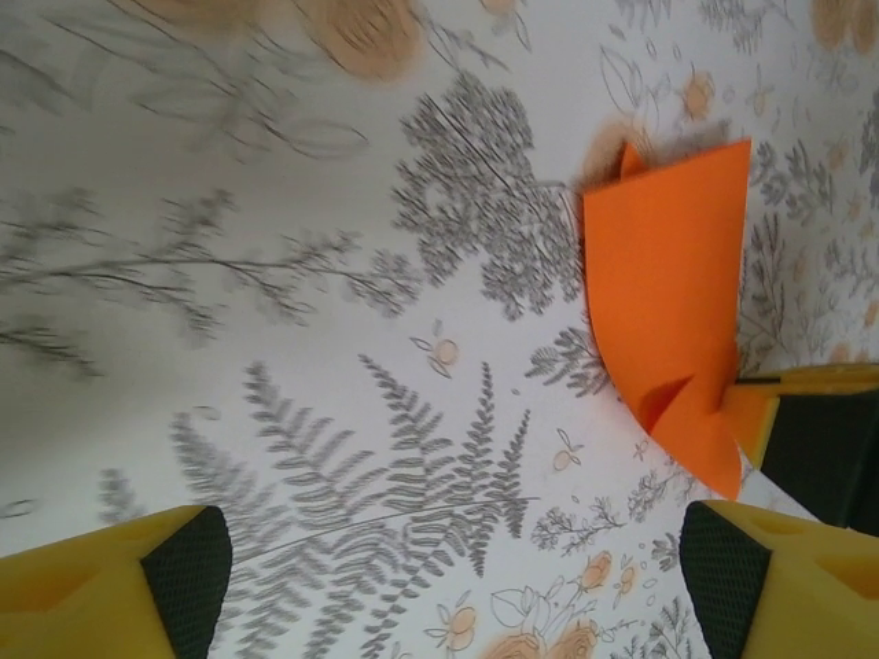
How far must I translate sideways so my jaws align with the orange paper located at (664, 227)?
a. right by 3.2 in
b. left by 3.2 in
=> a
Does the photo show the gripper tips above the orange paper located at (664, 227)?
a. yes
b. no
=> b
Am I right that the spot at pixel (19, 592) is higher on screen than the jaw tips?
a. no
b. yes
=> a
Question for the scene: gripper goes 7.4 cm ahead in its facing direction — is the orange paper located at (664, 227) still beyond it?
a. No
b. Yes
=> b
